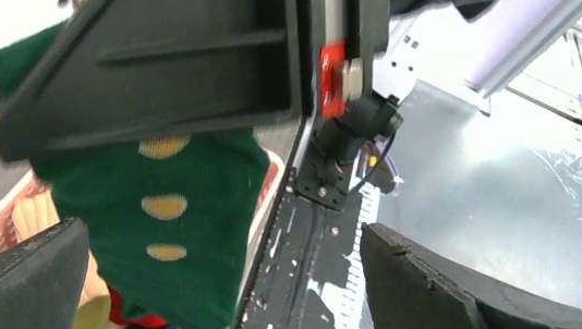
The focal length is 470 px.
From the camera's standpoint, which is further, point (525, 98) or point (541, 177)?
point (525, 98)

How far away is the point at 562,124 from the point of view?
0.960 m

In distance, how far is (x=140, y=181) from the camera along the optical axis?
0.162 metres

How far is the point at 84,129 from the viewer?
4.64 inches

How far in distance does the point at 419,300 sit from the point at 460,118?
792 millimetres

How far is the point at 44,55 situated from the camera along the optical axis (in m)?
0.107

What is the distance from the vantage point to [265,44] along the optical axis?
126mm

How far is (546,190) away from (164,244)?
30.80 inches

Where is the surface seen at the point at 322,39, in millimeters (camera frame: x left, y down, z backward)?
(-7, -32, -123)

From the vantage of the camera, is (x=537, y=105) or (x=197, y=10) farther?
(x=537, y=105)

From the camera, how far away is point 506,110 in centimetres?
91.5

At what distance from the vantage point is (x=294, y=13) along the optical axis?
0.121 m

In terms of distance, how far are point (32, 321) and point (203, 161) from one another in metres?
0.077

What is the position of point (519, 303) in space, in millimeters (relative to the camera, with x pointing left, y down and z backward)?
(-38, 24, -85)

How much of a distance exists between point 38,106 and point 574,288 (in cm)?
78.3

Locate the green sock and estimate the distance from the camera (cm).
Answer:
[188,219], 18.3 cm

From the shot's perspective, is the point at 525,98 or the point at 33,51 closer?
the point at 33,51

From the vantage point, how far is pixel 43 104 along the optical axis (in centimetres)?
11.1
